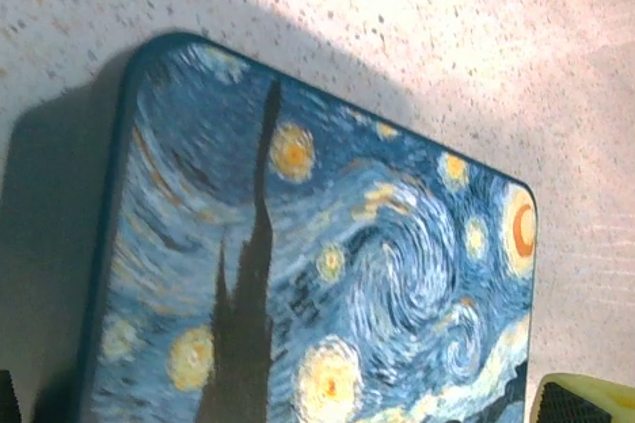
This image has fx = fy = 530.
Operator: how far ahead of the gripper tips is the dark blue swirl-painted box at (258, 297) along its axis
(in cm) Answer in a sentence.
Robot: Looking down the gripper's axis, the fingertips are behind the dark blue swirl-painted box at (258, 297) by 2.0 centimetres.
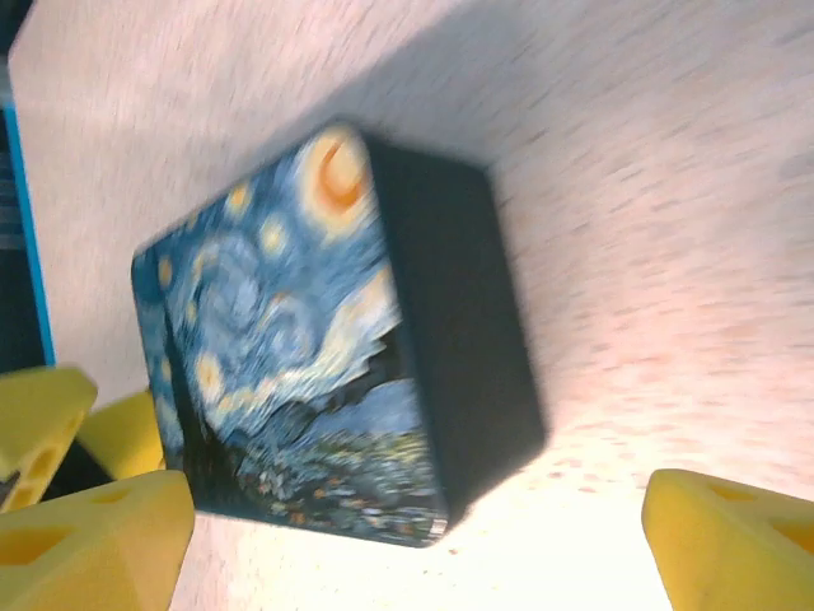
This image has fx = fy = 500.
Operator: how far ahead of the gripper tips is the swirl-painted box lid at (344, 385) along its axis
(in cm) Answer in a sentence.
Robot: Looking down the gripper's axis, the fingertips are behind the swirl-painted box lid at (344, 385) by 6.1 centimetres.
